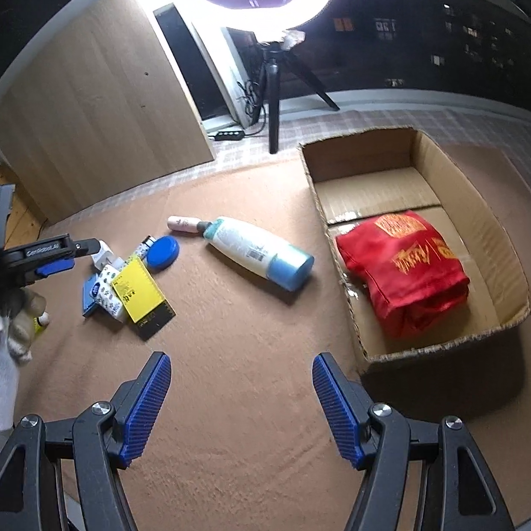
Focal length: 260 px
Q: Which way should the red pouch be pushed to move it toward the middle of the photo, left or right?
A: left
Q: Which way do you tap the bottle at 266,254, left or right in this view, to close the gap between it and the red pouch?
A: right
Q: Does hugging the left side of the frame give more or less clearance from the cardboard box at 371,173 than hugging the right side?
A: more
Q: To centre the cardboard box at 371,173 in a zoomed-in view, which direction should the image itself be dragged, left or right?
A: left
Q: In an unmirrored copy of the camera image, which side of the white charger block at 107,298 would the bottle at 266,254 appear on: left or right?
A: right
